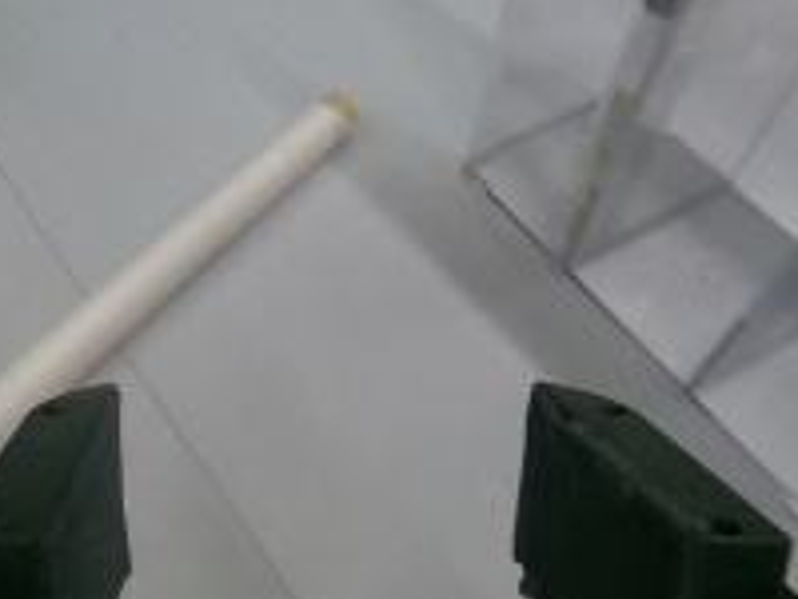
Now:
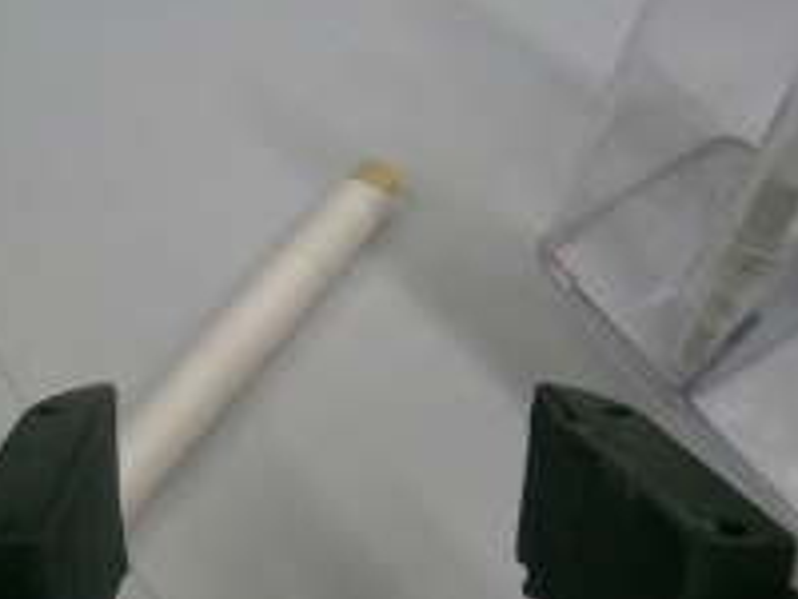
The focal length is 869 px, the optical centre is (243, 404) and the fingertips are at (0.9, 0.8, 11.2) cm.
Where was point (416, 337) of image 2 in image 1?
[365, 223]
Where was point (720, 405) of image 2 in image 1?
[593, 274]
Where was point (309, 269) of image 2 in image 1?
[282, 164]
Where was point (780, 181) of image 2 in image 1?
[622, 90]
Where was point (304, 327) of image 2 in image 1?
[276, 209]
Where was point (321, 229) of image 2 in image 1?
[294, 136]
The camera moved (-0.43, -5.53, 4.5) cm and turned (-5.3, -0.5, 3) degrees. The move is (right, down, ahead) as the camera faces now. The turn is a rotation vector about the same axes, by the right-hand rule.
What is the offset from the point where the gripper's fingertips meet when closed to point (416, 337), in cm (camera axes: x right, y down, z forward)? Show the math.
Same point in image 1: (365, 223)
Lens distortion: small
With the camera's turn undone = (365, 223) rotated by (5.3, 0.5, -3) degrees = (364, 130)
Shift in y = 130 - 337 = -207 px
Pixels from centre = 130 - 404 = -274 px
Depth = (focal length * move down - pixels from centre * move ahead) / shift = (869 * (-5.53) - (-274) * 4.5) / (-207) = (-4805.57 - (-1233)) / (-207) = -3572.57 / (-207) = 17.3 cm
Right of the camera = (x - centre x) * depth / focal length = (416 - 243) * 17.3 / 869 = 3.4 cm
Down from the camera = (y - centre y) * depth / focal length = (337 - 404) * 17.3 / 869 = -1.3 cm
From the fingertips = (right, down, depth) - fingertips = (3.4, -1.3, 17.3) - (0.9, 0.8, 11.2) = (2.5, -2.1, 6.1) cm
If I closed now, would that point be between the fingertips? no
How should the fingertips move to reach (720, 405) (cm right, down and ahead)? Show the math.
Same point in image 1: (593, 274)
Lens distortion: small
With the camera's turn undone = (593, 274) rotated by (5.3, 0.5, -3) degrees = (599, 171)
Shift in y = 171 - 405 = -234 px
Pixels from centre = 171 - 404 = -233 px
Depth = (focal length * move down - pixels from centre * move ahead) / shift = (869 * (-5.53) - (-233) * 4.5) / (-234) = (-4805.57 - (-1048.5)) / (-234) = -3757.07 / (-234) = 16.1 cm
Right of the camera = (x - centre x) * depth / focal length = (720 - 243) * 16.1 / 869 = 8.8 cm
Down from the camera = (y - centre y) * depth / focal length = (405 - 404) * 16.1 / 869 = 0.0 cm
From the fingertips = (right, down, depth) - fingertips = (8.8, 0.0, 16.1) - (0.9, 0.8, 11.2) = (7.9, -0.8, 4.9) cm
If I closed now, would that point be between the fingertips? no
